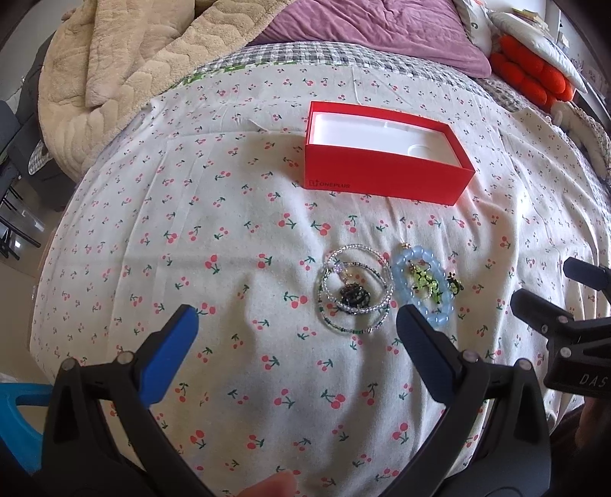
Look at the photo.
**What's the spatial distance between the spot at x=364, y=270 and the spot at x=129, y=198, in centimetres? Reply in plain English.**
distance from the spot at x=364, y=270 to the spot at x=129, y=198 is roughly 30.5 cm

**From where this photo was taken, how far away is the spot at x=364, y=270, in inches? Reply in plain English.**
The depth of the spot at x=364, y=270 is 7.7 in.

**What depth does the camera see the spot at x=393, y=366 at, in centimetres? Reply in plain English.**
In camera coordinates, the spot at x=393, y=366 has a depth of 14.8 cm.

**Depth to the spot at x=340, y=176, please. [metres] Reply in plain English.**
The spot at x=340, y=176 sits 0.220 m from the camera.

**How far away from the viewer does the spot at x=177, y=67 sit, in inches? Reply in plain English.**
Seen from the camera, the spot at x=177, y=67 lies at a depth of 14.6 in.

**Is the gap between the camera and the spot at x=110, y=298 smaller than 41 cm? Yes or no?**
Yes.

